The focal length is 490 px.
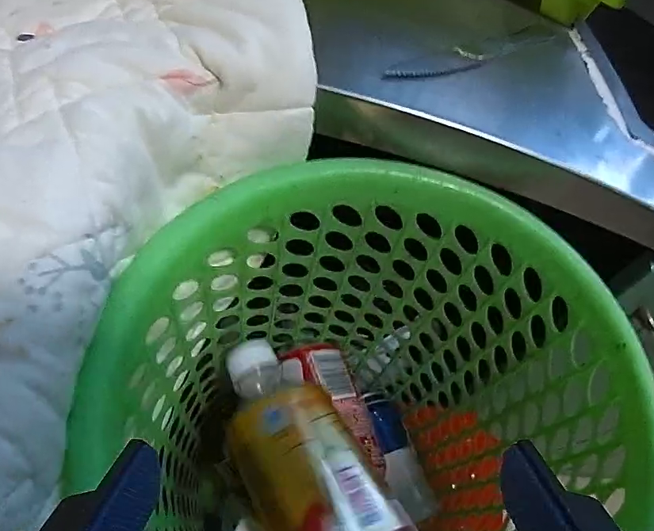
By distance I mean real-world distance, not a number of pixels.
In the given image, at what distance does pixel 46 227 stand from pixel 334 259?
17.6 centimetres

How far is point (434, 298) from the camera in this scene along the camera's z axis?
0.30 m

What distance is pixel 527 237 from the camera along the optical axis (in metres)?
0.25

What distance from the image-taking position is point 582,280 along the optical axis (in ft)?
0.78

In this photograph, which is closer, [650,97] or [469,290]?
[469,290]

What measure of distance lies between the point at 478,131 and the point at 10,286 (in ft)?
0.71

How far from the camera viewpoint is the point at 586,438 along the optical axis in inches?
9.22

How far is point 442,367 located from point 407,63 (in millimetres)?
209

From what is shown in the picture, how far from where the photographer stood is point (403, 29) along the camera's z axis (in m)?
0.28

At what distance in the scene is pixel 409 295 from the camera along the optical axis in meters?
0.31

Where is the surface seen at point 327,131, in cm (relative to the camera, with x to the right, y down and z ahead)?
(0.0, -6.7, 23.9)

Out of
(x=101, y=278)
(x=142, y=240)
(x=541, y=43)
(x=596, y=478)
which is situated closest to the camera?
(x=101, y=278)

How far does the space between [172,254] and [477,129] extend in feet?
0.52

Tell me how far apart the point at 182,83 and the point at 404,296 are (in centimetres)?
19.0

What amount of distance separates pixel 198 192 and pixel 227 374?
5.51 inches

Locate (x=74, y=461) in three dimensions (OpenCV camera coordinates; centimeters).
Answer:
(-8.3, 6.2, 13.5)

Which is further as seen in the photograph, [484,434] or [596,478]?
[484,434]

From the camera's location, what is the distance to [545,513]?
3.21 inches

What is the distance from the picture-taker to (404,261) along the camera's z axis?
292mm

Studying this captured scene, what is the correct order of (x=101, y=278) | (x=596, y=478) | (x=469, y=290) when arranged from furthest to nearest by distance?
(x=469, y=290)
(x=596, y=478)
(x=101, y=278)

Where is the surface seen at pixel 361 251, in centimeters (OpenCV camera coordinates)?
(1.9, -0.8, 27.7)

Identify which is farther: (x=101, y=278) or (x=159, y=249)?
(x=159, y=249)

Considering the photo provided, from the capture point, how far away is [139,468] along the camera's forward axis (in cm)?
9.5
